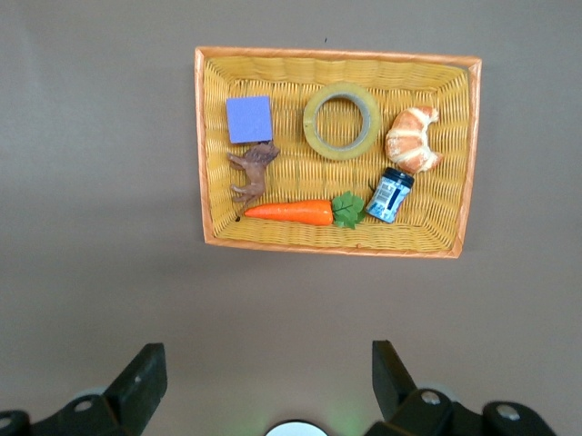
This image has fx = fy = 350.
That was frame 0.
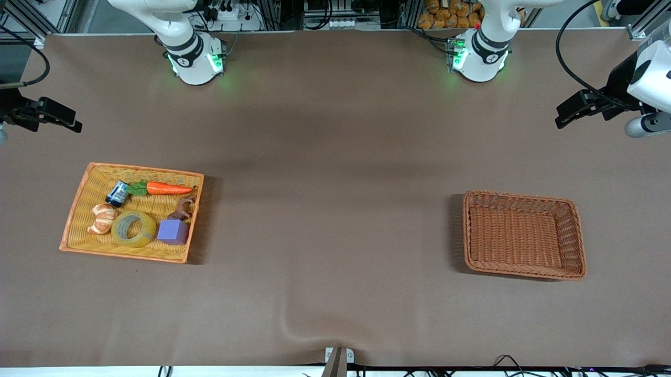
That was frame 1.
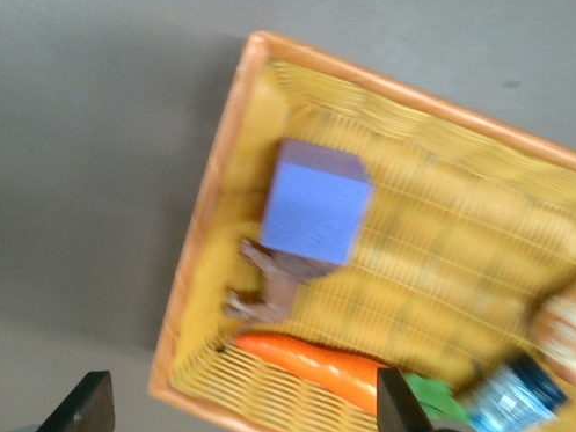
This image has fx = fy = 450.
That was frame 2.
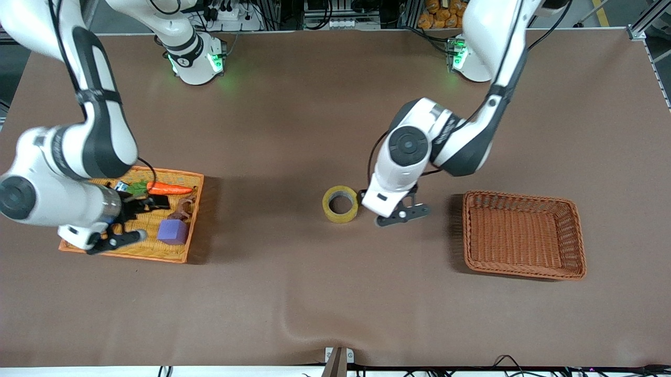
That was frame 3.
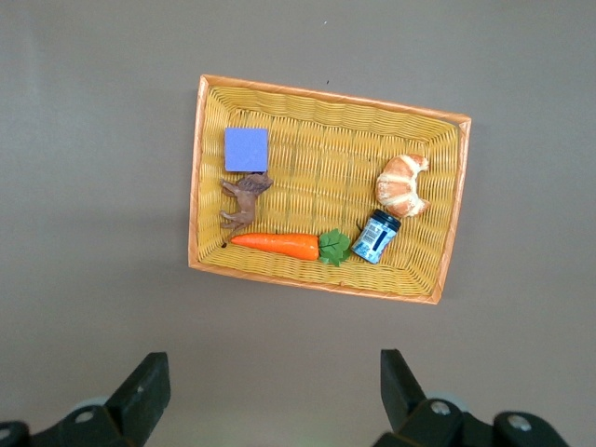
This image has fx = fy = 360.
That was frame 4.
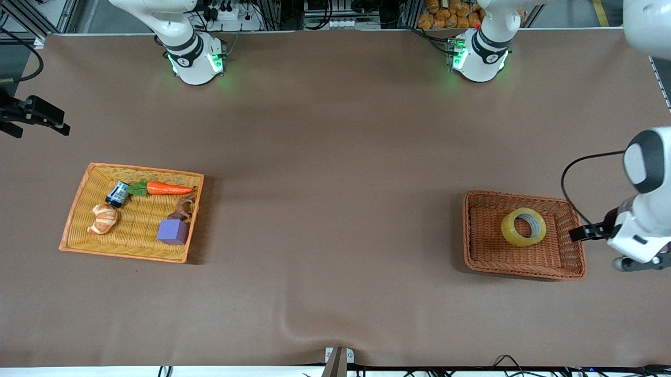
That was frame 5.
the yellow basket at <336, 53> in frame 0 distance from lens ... 46.9cm.
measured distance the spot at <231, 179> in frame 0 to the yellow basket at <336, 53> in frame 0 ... 24.3cm.
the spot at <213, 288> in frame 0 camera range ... 62.2cm.
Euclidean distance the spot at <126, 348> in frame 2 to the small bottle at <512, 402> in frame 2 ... 33.2cm.
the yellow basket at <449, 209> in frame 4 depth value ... 54.5cm.
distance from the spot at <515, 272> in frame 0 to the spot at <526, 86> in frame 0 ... 30.2cm.
